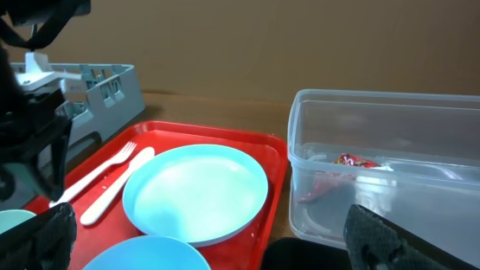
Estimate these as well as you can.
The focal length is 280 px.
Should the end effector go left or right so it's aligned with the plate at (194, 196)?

Hmm, left.

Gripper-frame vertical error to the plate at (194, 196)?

It's 17.7 centimeters down in the gripper's frame.

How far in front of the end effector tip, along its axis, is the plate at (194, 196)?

I'd say 21.4 centimeters.

